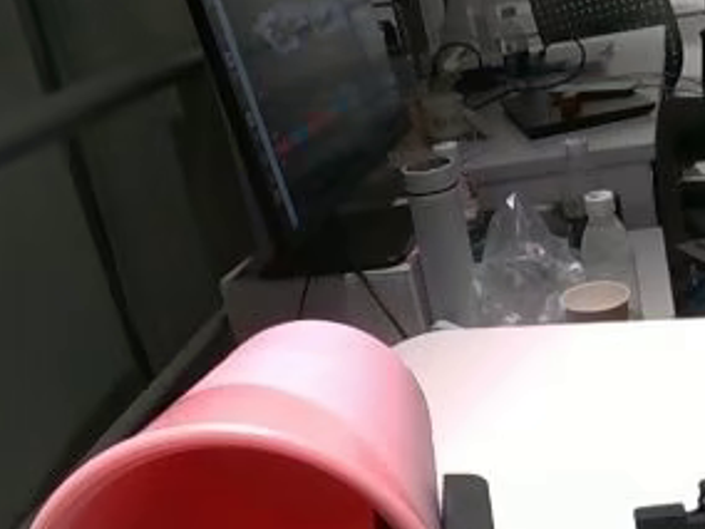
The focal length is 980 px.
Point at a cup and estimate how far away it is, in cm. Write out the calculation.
Pixel: (594, 299)
Endpoints: (562, 301), (629, 301)
Apparent size = 629 - 562 = 67 px
Real size ≈ 7.0 cm
Distance from the camera = focal length × real size / apparent size = 980 × 7.0 / 67 = 102.4 cm
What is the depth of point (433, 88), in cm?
204.3
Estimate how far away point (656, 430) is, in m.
0.597
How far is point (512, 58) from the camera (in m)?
2.089
